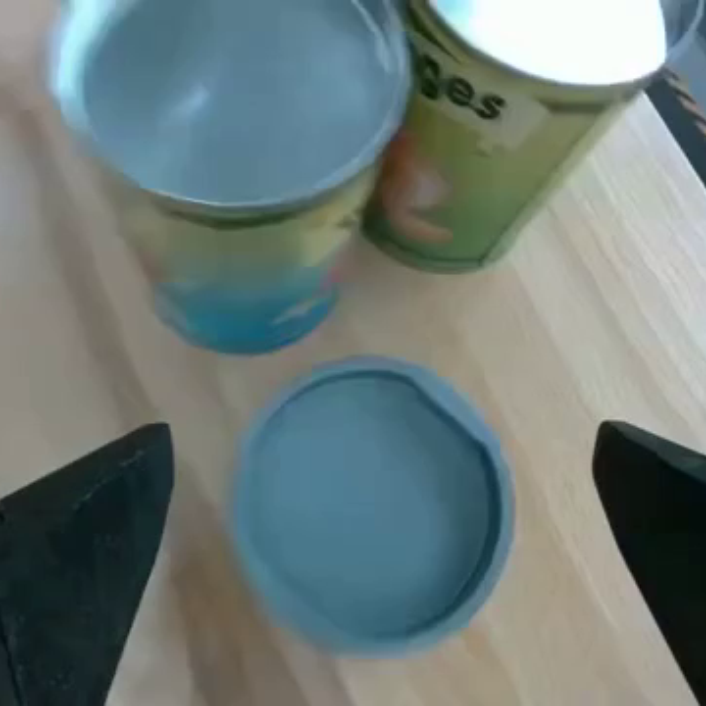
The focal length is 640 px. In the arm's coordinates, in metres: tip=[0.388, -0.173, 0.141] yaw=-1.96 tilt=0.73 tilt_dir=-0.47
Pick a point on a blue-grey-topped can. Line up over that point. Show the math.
Blue-grey-topped can: pixel (373, 499)
Where the gripper would land: (374, 494)
Error right in the image ≈ -0.001 m
Error up in the image ≈ -0.001 m
Image right, in the arm's axes = (cos(yaw), sin(yaw)) = (cos(-1.96), sin(-1.96)) = (-0.379, -0.925)
Image up, in the arm's axes = (-sin(yaw), cos(yaw)) = (0.925, -0.379)
Move = error right × image right + error up × image up = -0.001 × (-0.379, -0.925) + (-0.001) × (0.925, -0.379) = (-0.001, 0.001) m
Goal = tip + move = (0.388, -0.173) + (-0.001, 0.001) = (0.387, -0.172) m
Distance to move = √((-0.001)² + 0.001²) = 0.001 m
Already lined up (within 0.02 m)? 0.001 < 0.02, so yes
